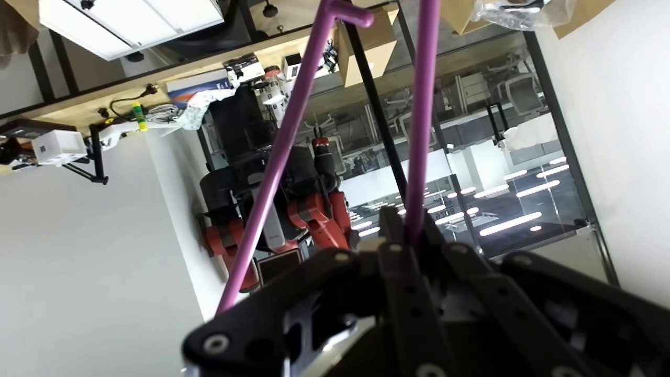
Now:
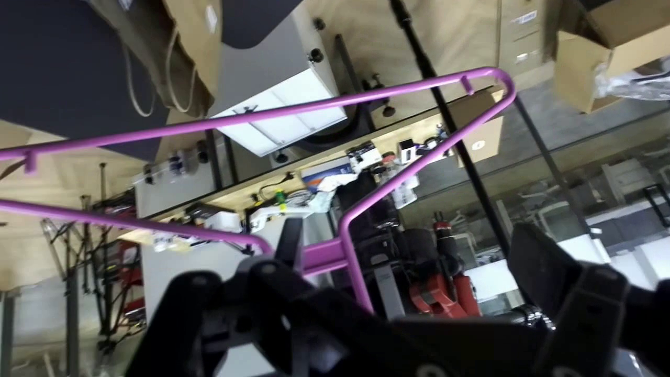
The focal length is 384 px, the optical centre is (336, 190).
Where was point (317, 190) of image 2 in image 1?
[186, 106]
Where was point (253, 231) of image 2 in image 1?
[103, 150]
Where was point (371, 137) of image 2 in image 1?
[254, 49]
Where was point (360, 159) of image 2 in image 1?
[240, 73]
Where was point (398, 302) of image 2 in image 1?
[275, 221]
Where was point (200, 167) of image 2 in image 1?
[13, 58]
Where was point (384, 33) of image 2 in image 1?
out of view
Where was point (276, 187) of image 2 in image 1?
[132, 101]
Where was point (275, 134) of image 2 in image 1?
[128, 34]
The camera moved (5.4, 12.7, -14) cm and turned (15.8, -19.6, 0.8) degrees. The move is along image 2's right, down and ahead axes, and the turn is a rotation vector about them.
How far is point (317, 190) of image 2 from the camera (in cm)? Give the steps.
In image 1: (186, 106)
Lens distortion: small
Without the rotation = (186, 106) rotated by (-15.8, 19.6, -0.8) degrees = (326, 217)
Disparity in y = 217 − 190 = 27 px
Pixels from centre = 217 − 190 = 27 px
Depth = (focal length × move down − pixels from centre × move ahead) ÷ disparity = (384 × 12.7 − 27 × (-14)) ÷ 27 = (4876.8 − (-378)) ÷ 27 = 5254.8 ÷ 27 = 194.6 cm
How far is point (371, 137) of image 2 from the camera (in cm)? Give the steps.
In image 1: (254, 49)
Lens distortion: small
Without the rotation = (254, 49) rotated by (-15.8, 19.6, -0.8) degrees = (387, 163)
Disparity in y = 163 − 137 = 26 px
Pixels from centre = 163 − 190 = -27 px
Depth = (focal length × move down − pixels from centre × move ahead) ÷ disparity = (384 × 12.7 − (-27) × (-14)) ÷ 26 = (4876.8 − 378) ÷ 26 = 4498.8 ÷ 26 = 173.0 cm
